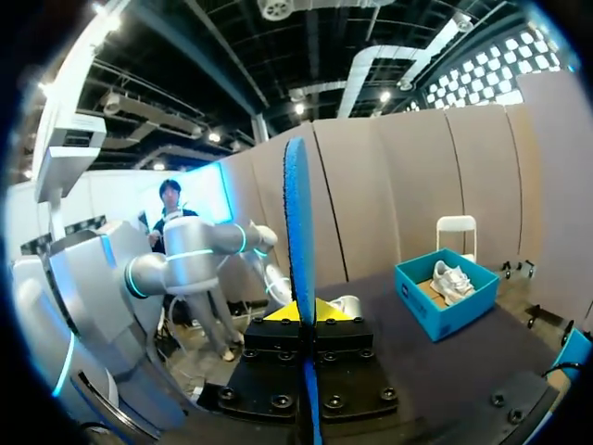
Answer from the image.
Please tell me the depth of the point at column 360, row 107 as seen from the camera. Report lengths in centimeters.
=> 498.9 centimeters
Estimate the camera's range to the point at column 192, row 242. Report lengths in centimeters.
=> 38.7 centimeters
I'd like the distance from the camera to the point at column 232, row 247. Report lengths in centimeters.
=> 55.2 centimeters
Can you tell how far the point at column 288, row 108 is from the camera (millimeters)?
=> 4696 millimeters
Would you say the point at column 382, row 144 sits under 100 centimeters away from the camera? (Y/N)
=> N
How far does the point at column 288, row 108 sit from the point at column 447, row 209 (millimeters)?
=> 4799 millimeters
